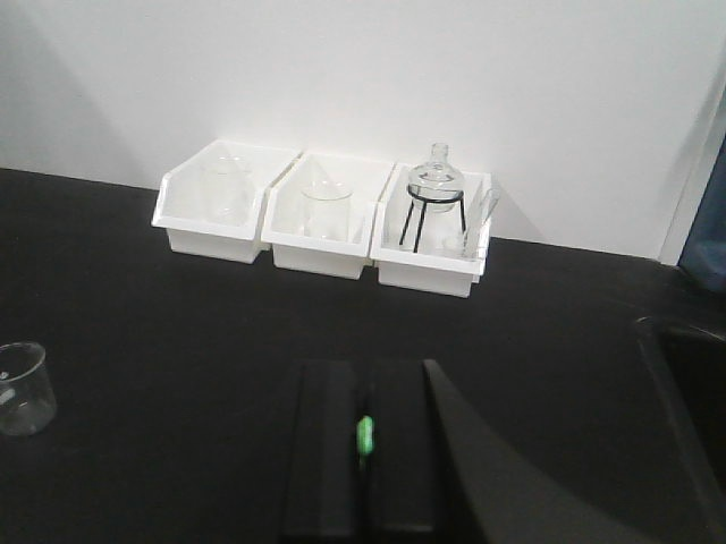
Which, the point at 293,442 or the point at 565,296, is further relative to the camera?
the point at 565,296

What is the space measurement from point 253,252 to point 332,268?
12.1cm

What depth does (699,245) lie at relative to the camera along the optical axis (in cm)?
85.7

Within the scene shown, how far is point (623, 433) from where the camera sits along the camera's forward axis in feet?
1.908

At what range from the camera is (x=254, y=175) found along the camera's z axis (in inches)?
37.67

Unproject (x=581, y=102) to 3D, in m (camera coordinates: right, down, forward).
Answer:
(0.326, -0.224, 0.833)

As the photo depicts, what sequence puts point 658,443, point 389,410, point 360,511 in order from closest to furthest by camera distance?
point 360,511 → point 389,410 → point 658,443

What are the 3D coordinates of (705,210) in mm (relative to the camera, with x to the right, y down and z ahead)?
(517, -65, 848)

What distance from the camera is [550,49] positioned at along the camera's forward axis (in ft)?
2.650

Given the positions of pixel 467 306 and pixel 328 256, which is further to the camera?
pixel 328 256

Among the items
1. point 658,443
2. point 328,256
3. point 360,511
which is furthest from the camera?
point 328,256

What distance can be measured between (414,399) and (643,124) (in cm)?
87.0

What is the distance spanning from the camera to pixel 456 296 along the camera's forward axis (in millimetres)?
737

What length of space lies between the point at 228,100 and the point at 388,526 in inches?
37.19

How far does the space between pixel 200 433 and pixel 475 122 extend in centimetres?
61.3

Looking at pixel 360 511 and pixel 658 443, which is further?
pixel 658 443

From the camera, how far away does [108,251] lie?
0.843 metres

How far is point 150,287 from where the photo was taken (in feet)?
2.503

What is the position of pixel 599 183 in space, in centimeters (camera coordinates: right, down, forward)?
(37.4, -11.1, 88.4)

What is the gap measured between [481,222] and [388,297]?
0.168 m

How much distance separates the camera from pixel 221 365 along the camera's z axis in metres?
0.590

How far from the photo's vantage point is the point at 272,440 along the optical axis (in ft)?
0.296

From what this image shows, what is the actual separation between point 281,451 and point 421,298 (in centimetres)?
64.9
